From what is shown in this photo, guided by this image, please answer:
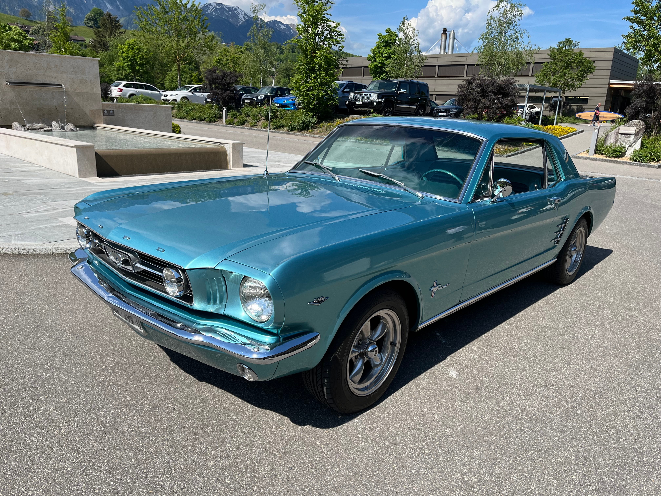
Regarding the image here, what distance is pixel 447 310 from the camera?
11.4 ft

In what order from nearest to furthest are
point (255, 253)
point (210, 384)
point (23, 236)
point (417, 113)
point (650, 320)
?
point (255, 253)
point (210, 384)
point (650, 320)
point (23, 236)
point (417, 113)

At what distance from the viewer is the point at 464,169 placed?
371cm

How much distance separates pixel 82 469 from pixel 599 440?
2.73 meters

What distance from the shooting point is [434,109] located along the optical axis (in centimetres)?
2847

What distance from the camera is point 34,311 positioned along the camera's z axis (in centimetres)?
412

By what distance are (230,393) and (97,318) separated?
1.59 meters

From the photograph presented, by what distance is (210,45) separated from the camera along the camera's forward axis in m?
46.2

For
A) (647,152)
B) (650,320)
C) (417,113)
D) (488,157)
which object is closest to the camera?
(488,157)

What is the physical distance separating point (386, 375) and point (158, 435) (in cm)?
135

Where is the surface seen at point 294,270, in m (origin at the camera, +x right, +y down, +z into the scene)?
(-0.17, 0.10, 2.32)

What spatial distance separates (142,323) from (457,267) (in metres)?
1.99

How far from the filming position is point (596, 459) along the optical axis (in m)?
2.65

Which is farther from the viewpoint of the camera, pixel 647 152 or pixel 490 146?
pixel 647 152

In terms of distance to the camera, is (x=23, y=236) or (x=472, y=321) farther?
(x=23, y=236)

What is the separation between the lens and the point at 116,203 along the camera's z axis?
130 inches

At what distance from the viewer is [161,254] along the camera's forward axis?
8.39ft

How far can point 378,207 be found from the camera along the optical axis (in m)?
3.23

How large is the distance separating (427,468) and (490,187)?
211 centimetres

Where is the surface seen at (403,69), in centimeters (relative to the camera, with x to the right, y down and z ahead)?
(535, -1305, 3669)

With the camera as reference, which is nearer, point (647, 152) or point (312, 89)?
point (647, 152)

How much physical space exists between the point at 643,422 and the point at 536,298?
6.72 ft

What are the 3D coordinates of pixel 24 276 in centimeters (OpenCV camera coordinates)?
(-299, 28, 491)
